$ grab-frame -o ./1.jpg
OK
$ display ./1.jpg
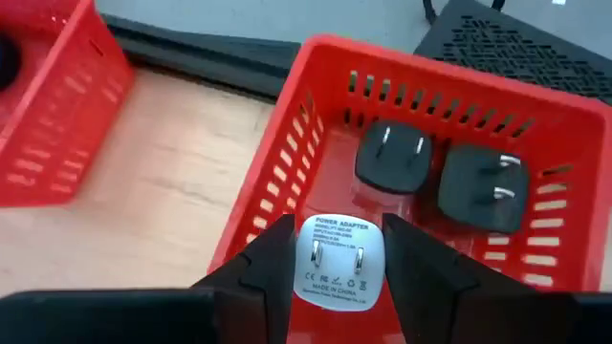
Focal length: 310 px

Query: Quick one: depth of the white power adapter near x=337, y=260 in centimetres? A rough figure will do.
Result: The white power adapter near x=337, y=260 sits about 9 centimeters away.
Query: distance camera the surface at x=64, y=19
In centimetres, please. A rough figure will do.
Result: I'd say 16 centimeters.
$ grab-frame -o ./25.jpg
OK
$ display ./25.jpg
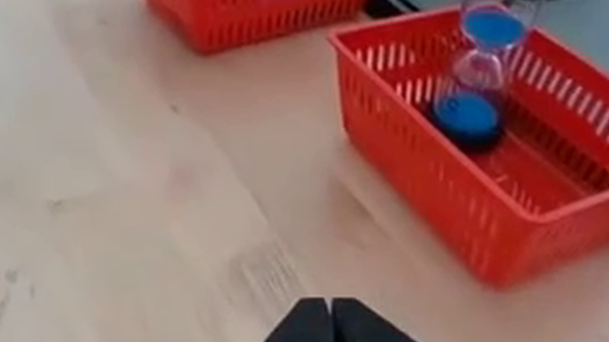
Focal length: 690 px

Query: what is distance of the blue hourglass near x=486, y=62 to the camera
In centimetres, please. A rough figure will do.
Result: Approximately 36 centimeters.
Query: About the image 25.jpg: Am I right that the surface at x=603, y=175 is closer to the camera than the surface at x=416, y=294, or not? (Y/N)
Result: N
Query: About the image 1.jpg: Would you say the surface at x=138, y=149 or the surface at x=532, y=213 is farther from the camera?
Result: The surface at x=138, y=149 is further.
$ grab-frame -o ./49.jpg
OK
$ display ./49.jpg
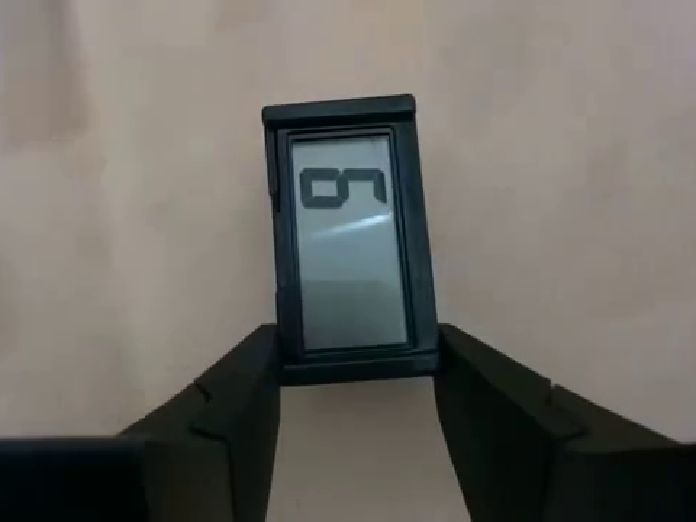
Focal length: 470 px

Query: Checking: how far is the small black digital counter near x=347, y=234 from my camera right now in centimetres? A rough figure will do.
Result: Roughly 10 centimeters from the viewpoint.
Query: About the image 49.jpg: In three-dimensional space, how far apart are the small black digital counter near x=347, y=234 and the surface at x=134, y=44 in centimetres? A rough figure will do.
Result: My estimate is 10 centimeters.
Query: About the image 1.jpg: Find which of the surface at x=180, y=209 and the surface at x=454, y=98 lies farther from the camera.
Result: That's the surface at x=180, y=209.
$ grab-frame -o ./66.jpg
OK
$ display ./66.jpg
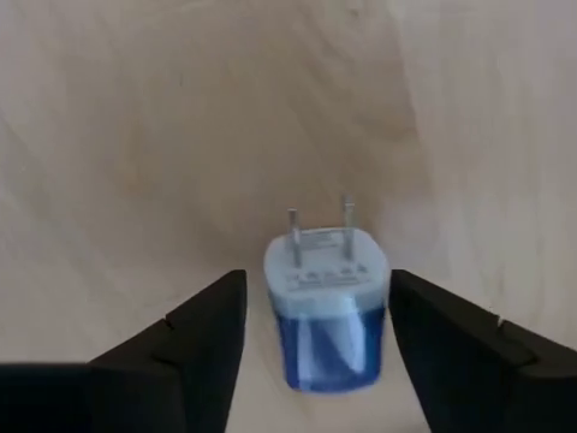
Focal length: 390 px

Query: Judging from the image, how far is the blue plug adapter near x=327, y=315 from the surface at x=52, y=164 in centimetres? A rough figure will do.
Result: Looks like 8 centimeters.
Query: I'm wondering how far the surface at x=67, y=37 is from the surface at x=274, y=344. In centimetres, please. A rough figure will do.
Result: Best guess: 10 centimeters.
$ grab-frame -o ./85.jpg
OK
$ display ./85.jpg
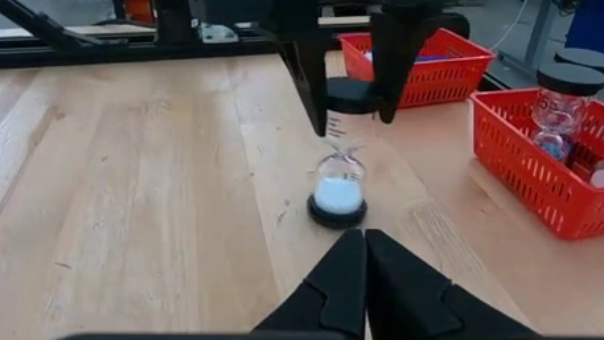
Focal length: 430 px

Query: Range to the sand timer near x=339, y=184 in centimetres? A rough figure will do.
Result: About 30 centimeters.
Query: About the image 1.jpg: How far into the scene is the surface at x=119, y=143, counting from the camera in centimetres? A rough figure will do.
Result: Close to 18 centimeters.
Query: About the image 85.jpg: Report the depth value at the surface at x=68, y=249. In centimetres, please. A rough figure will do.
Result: I'd estimate 30 centimeters.
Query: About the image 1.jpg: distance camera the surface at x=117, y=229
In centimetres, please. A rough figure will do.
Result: It's 17 centimeters away.
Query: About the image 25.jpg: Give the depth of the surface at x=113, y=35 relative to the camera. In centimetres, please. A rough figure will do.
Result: I'd estimate 44 centimeters.
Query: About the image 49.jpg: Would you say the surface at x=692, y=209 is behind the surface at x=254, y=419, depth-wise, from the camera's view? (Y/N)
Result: Y
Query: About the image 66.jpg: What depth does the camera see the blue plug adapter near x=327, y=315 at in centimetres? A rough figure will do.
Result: 8 centimeters from the camera.
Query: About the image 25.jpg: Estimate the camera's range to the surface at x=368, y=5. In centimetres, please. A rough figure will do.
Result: Maybe 49 centimeters.
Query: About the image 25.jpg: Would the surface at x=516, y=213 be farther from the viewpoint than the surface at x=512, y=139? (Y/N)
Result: N
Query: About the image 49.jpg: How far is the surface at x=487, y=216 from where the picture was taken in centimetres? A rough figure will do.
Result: Around 13 centimeters.
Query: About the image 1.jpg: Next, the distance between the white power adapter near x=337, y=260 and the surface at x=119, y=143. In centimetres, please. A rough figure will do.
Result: ~16 centimeters
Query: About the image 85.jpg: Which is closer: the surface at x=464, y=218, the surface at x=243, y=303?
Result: I'd say the surface at x=243, y=303.
